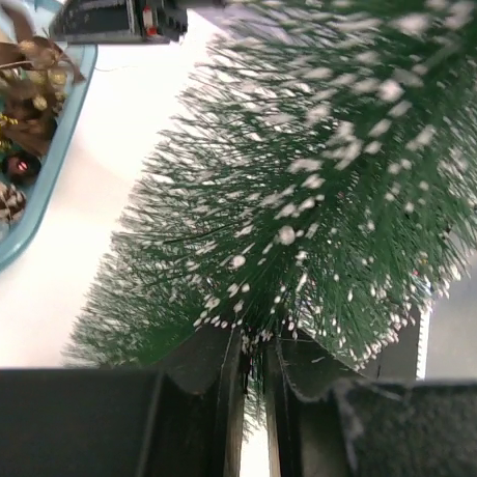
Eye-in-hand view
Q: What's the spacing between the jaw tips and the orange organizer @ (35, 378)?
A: Can't see any orange organizer
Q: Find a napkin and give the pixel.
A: No napkin in view
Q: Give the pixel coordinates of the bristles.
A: (329, 187)
